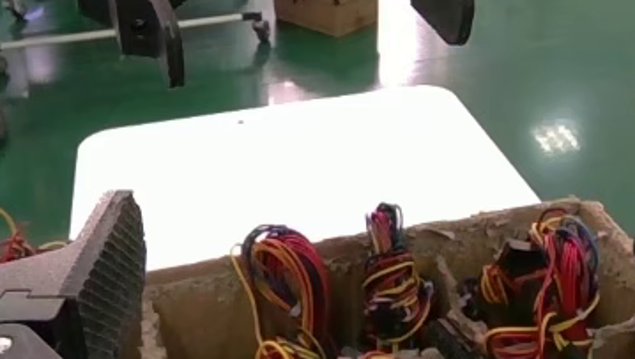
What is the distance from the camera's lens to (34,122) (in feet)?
8.242

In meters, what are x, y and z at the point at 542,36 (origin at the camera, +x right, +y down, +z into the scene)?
(0.816, -0.521, 2.773)

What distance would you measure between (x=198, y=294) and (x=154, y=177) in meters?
0.585

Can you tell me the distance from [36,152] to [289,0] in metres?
1.165

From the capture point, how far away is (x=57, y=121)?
2.518 metres

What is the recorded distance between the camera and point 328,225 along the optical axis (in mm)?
910

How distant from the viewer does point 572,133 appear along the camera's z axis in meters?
2.241

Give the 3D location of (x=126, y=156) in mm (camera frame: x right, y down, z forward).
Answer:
(-263, -32, 1071)

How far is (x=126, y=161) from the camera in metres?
1.059

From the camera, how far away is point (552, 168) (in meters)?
2.103

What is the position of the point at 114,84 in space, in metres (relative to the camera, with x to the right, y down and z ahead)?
(-0.708, -0.335, 2.708)

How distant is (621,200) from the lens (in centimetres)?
196.3

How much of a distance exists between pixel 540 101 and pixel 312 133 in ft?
4.905

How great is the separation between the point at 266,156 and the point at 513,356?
0.690 metres

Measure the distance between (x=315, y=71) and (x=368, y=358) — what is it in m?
2.344

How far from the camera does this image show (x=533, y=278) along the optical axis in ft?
1.352

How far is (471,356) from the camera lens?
1.260 feet
